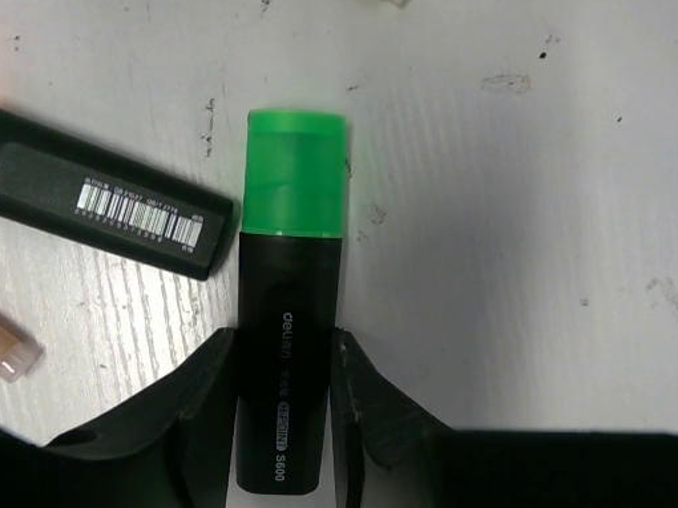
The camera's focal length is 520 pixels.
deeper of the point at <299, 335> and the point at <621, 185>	the point at <621, 185>
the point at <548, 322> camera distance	15.8 cm
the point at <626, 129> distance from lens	15.8 cm
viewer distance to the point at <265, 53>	14.8 cm
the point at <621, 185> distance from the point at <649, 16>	4.8 cm
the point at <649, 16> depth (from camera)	15.7 cm
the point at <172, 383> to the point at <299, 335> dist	4.5 cm
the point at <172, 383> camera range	9.8 cm
